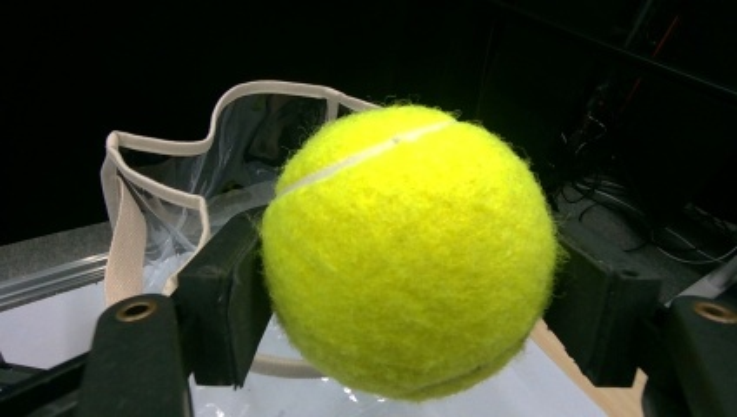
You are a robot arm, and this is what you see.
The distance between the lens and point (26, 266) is 1179 mm.
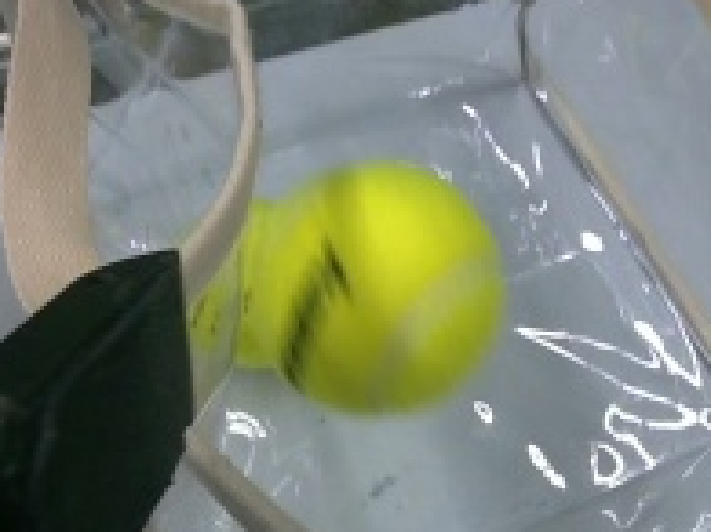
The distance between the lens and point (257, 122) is 149 mm.
